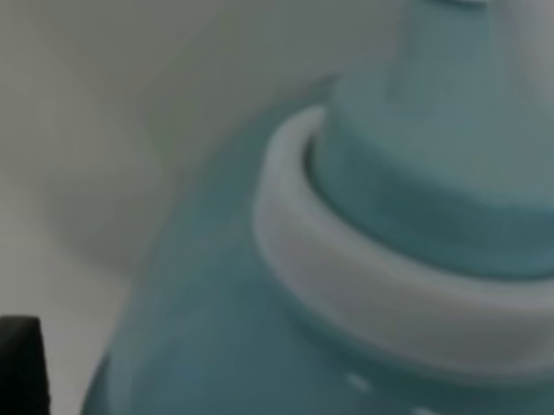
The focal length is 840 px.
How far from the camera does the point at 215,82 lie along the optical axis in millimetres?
149

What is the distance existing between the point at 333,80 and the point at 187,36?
2.6 cm

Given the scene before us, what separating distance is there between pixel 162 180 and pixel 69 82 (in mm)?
25

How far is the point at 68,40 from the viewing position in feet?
0.488

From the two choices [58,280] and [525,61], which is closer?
[525,61]

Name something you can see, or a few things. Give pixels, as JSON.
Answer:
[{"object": "teal barrel", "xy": [421, 291]}]

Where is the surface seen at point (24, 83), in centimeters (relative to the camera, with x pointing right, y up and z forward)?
(-4.6, 2.3, 15.5)

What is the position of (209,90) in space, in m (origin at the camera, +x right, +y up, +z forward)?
(-0.012, 0.021, 0.150)

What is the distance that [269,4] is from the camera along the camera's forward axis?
0.139 m

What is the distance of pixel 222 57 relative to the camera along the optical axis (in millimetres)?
146

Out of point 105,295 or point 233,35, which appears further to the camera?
point 105,295

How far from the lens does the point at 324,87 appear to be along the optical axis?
147mm

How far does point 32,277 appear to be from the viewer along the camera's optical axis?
0.179 meters

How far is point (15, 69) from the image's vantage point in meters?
0.154

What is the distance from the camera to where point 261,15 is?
141 mm

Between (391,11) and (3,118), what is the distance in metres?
0.075
